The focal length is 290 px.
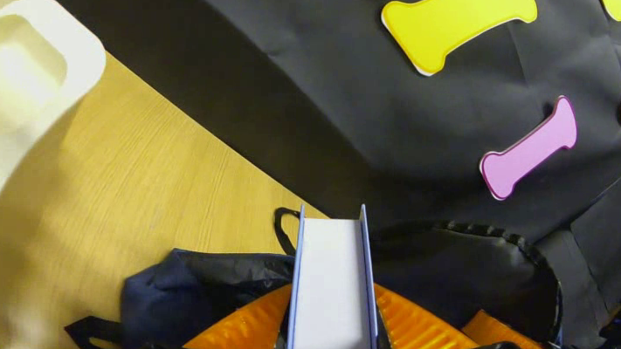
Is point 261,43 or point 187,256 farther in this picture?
point 261,43

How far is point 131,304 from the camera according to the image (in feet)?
0.653

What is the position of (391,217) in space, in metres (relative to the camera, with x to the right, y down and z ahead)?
(0.187, 0.115, 0.622)

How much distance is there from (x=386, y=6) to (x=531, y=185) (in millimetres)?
557

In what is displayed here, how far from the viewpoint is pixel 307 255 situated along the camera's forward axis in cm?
13.8

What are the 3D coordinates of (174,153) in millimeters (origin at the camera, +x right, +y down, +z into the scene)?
(-206, -35, 385)

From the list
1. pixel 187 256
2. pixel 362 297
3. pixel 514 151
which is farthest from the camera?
pixel 514 151

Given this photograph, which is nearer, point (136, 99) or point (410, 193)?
point (136, 99)

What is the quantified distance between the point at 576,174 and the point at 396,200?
0.521m

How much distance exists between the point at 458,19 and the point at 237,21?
337 millimetres

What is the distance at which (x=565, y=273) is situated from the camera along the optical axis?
481mm

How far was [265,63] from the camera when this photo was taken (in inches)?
15.01

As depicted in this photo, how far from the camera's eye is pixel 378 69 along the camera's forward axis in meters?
0.409

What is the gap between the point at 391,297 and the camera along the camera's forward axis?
0.406 feet

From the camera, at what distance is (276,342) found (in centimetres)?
8.9

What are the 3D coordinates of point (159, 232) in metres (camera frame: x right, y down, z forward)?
(-0.185, 0.079, 0.299)

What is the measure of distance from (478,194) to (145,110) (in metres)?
0.679

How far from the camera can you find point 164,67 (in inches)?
14.08

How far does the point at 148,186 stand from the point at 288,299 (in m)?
0.282

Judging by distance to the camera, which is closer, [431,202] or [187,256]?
[187,256]

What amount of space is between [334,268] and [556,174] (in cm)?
70.0

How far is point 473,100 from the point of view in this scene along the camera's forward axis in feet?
1.432

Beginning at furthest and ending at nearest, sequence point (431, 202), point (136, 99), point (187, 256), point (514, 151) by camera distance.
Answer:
1. point (431, 202)
2. point (514, 151)
3. point (136, 99)
4. point (187, 256)
